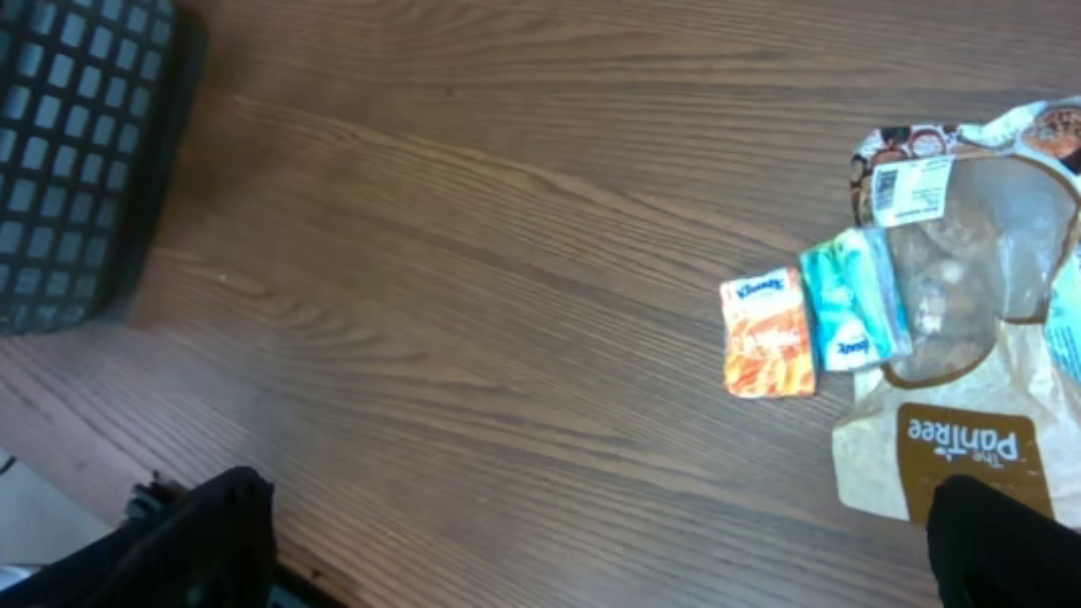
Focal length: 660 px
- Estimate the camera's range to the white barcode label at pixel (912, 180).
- It's 36.3 centimeters away.
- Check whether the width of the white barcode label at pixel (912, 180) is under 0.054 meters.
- yes
